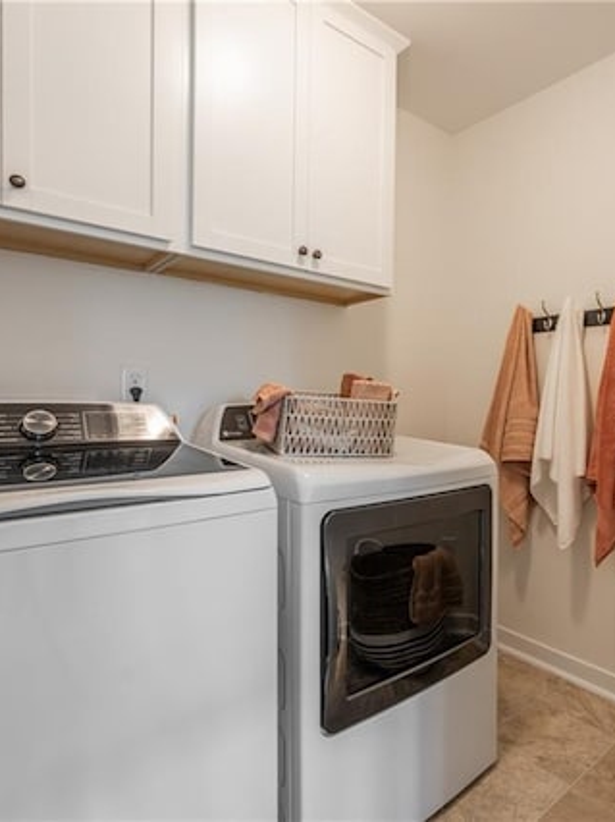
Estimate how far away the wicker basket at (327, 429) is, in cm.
141.4
